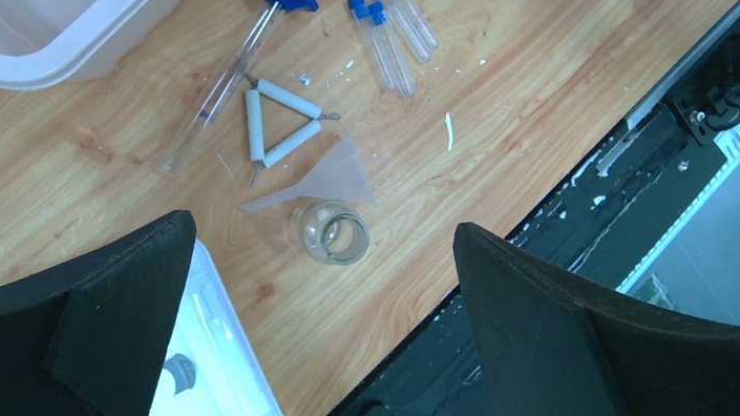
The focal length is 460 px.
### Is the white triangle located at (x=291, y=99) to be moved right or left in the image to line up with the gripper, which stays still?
right

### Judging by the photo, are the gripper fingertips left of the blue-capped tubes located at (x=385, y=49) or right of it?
left

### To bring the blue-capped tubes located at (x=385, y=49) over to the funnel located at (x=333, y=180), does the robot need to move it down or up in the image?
down

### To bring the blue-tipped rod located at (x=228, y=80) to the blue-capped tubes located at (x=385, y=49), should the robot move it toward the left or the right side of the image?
right

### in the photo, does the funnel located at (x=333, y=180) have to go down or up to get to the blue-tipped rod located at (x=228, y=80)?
up

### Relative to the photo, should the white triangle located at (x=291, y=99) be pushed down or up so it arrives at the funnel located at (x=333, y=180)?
down

